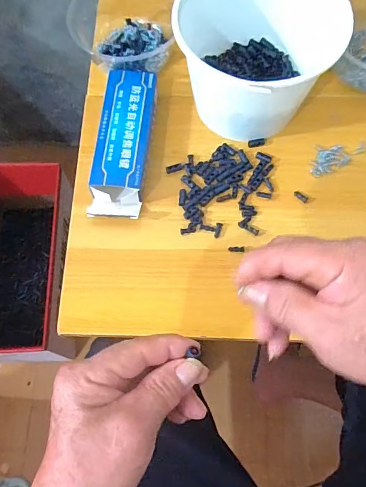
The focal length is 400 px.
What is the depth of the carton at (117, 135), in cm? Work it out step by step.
Opposite edges: (132, 71), (112, 217)
Physical span ≈ 16.7 cm
Span in the image = √((132 − 112)² + (217 − 71)²) = 147 px
Depth = focal length × physical span / span in the image = 400 × 16.7 / 147 = 45.4 cm
